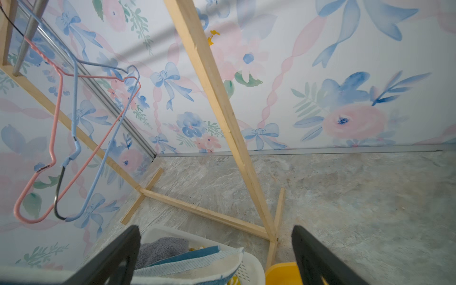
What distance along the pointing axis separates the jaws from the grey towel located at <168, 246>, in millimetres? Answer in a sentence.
The forward distance from the fingertips along the gripper's axis to the grey towel located at <168, 246> is 144 mm.
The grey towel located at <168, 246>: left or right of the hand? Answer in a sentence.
The lateral correction needed for the grey towel located at <168, 246> is to the left.
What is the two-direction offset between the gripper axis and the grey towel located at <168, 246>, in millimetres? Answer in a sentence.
The sideways and vertical offset from the gripper's axis to the grey towel located at <168, 246> is 105 mm to the left and 242 mm down.
